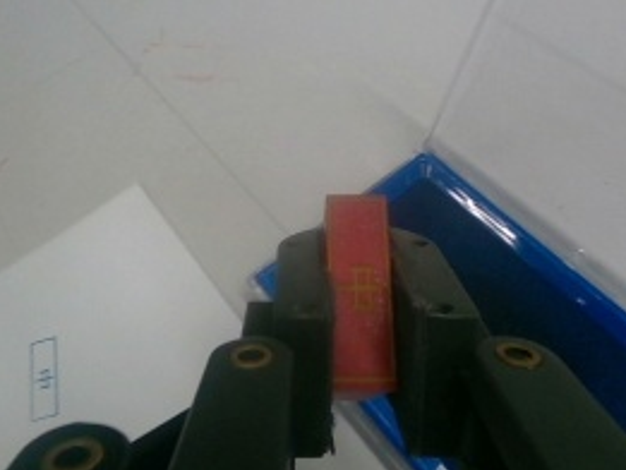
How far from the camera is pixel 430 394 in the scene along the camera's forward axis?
0.248 feet

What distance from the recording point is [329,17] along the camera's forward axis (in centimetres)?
26.9

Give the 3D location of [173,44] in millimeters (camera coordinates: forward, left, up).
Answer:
(271, 72, 99)

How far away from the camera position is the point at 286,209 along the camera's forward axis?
213 millimetres

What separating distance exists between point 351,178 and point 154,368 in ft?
0.350

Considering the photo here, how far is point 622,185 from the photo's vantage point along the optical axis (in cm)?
20.3

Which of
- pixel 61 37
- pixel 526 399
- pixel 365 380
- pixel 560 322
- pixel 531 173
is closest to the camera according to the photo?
pixel 526 399

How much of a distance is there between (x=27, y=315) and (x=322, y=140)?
0.139 metres

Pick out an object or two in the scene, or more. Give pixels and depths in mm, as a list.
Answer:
- sheet [27, 377]: 187 mm
- slim red block [358, 291]: 90 mm
- open blue box [564, 341]: 160 mm

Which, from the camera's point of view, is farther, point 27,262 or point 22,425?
point 27,262

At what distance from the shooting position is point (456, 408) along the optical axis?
2.99 inches

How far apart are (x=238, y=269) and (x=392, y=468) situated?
89 millimetres

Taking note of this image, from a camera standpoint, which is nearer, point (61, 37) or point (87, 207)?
point (87, 207)

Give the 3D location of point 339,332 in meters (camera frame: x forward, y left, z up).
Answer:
(0.087, -0.004, -0.016)

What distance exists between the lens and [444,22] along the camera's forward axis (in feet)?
0.851

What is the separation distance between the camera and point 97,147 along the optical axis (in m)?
0.240

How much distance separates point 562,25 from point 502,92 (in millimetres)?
52

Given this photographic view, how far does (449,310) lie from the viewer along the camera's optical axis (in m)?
0.078
